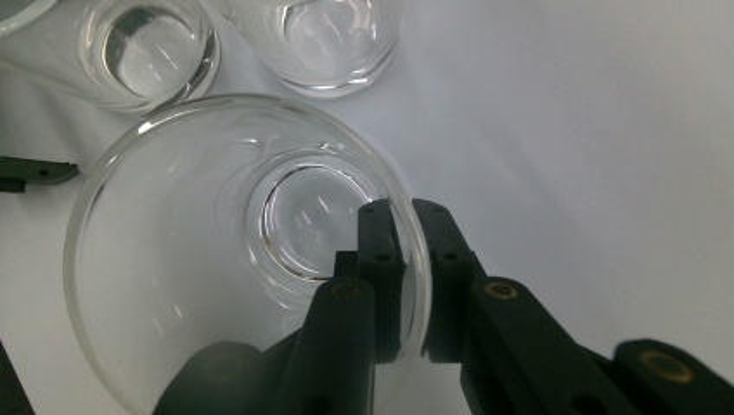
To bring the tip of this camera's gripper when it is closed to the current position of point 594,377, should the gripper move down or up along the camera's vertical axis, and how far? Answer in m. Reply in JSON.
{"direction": "down", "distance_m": 0.017}

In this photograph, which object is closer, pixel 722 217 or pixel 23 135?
pixel 722 217

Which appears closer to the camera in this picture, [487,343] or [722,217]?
[487,343]

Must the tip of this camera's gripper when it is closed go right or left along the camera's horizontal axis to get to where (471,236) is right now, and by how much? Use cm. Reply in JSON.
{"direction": "right", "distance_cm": 3.8}

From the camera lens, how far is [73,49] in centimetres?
18.8

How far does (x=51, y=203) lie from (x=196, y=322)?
0.312 ft

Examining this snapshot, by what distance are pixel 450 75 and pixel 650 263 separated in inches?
4.72

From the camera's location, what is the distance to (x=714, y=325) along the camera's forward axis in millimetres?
157

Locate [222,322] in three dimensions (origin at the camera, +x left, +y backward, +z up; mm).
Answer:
(65, -168, -52)

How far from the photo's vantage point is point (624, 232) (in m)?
0.163

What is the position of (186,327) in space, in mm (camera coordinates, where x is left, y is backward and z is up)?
(81, -168, -54)

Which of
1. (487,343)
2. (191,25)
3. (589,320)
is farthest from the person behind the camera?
(191,25)

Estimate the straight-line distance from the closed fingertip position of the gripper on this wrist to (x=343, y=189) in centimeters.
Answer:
6.6

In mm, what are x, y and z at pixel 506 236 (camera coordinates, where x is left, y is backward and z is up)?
(-62, -166, -13)

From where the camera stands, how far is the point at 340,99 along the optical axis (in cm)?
17.6

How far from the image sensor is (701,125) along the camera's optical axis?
0.540 feet

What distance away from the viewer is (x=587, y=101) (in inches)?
6.64

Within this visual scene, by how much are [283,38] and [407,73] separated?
0.200 feet

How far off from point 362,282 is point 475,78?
0.430 ft

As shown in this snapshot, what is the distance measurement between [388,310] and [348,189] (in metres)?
0.097

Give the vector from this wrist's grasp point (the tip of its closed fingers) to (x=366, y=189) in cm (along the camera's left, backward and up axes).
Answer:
(0.9, -5.9, 1.5)

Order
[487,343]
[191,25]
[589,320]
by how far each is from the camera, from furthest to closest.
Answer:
1. [191,25]
2. [589,320]
3. [487,343]

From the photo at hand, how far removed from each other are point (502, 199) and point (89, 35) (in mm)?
217

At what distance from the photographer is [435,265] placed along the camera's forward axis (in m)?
0.084

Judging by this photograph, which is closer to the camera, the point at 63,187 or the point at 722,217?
the point at 722,217

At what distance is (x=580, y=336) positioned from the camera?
160 millimetres

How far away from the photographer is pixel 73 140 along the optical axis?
0.184 metres
